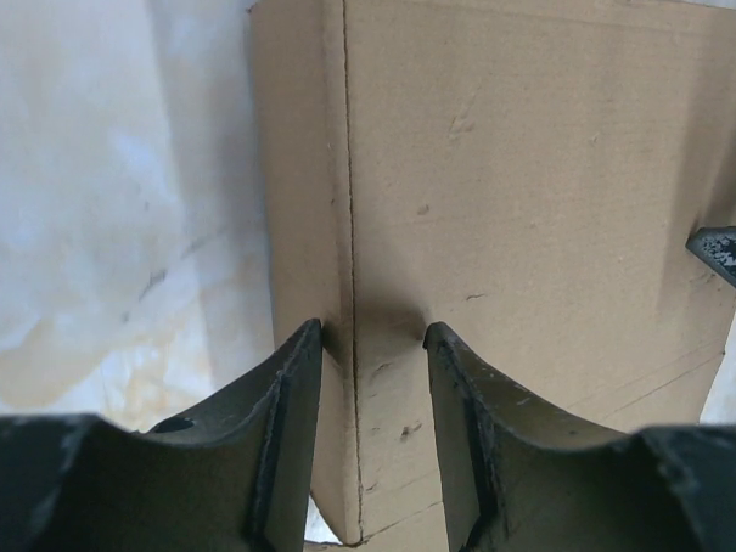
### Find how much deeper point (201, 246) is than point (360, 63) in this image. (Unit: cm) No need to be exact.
6 cm

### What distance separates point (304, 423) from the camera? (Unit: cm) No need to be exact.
11 cm

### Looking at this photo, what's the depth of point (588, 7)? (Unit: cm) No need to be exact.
15 cm

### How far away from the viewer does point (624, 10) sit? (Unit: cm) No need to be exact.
16 cm

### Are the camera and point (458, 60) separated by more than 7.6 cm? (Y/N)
Y

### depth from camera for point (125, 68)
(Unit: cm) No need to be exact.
15 cm

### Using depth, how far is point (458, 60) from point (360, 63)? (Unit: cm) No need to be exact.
3 cm

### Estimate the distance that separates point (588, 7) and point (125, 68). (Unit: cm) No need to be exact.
15 cm

